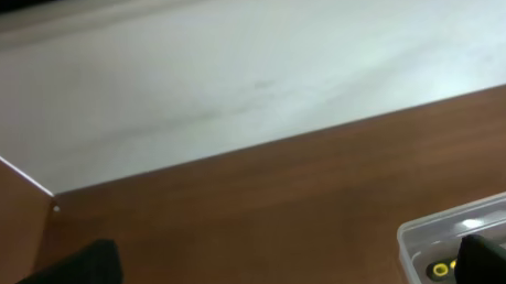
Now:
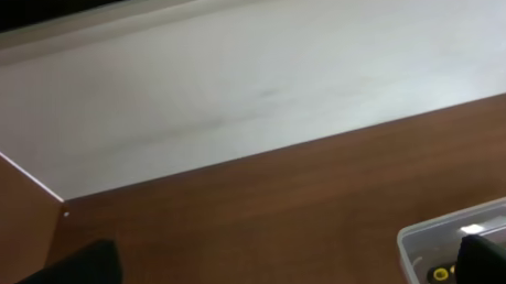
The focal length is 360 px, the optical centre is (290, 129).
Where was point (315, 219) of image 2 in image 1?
[312, 213]
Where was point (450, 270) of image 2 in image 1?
[450, 265]
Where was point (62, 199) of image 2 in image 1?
[52, 194]
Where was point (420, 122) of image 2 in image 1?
[419, 114]
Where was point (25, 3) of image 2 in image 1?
out of view
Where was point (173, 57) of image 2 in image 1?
[165, 47]
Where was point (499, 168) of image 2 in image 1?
[499, 161]
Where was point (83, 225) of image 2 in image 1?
[74, 219]
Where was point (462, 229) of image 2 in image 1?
[462, 223]
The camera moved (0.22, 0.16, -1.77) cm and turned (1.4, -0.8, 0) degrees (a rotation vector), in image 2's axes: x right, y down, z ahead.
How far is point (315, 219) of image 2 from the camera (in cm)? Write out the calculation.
Match in image 1: (312, 213)
Lens distortion: small
Corrected for the turn = (312, 213) rotated by (-1.4, 0.8, 0) degrees = (317, 222)
Shift in y = 222 - 219 = 3 px, too small to triangulate
Depth: about 68.4 cm
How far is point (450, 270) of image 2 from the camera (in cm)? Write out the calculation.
Match in image 1: (450, 265)
Lens distortion: small
Corrected for the turn = (450, 265) rotated by (-1.4, 0.8, 0) degrees = (458, 276)
Shift in x = 458 - 450 = 8 px, too small to triangulate
Depth: about 55.4 cm
